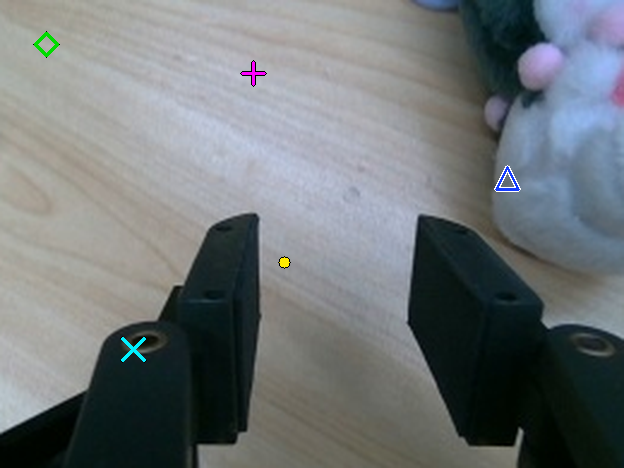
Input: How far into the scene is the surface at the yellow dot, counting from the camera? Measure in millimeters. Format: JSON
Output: {"estimate_mm": 143}
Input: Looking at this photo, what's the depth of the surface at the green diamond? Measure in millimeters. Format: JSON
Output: {"estimate_mm": 163}
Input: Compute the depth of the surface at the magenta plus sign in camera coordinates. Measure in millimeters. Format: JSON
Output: {"estimate_mm": 163}
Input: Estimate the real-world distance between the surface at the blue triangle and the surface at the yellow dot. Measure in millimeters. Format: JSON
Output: {"estimate_mm": 60}
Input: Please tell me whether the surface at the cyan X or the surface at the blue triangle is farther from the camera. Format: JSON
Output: {"estimate": "surface at the blue triangle"}
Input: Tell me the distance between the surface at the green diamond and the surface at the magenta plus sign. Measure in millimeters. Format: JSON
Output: {"estimate_mm": 67}
